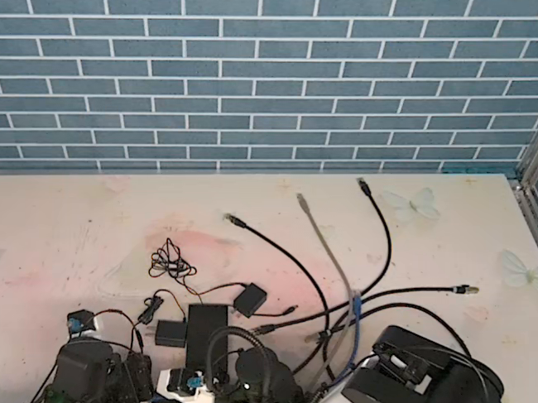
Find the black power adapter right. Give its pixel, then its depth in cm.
(252, 296), 103.6 cm
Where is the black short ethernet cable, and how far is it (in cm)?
(232, 219), 115.9 cm
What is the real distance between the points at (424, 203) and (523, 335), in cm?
31.5
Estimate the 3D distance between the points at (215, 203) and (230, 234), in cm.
8.5
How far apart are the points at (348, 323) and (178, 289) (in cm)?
29.3
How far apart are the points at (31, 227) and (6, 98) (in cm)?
24.5
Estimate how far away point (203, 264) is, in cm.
110.0
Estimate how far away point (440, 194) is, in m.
1.236
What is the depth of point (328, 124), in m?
1.184
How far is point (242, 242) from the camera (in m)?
1.134
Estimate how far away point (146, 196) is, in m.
1.208
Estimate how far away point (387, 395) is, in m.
0.568
